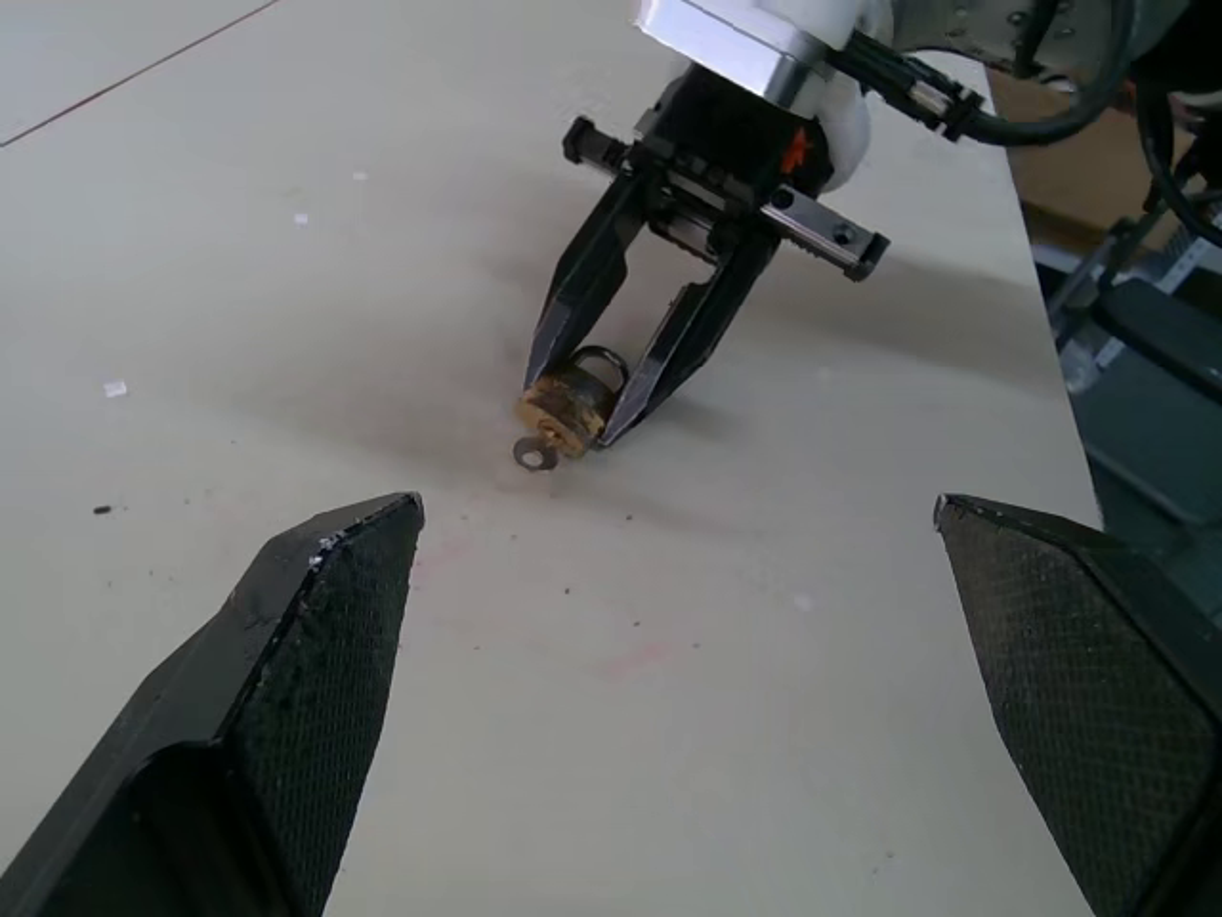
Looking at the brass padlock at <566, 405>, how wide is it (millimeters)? 24 millimeters
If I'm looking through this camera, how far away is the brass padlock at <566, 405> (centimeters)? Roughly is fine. 21 centimeters
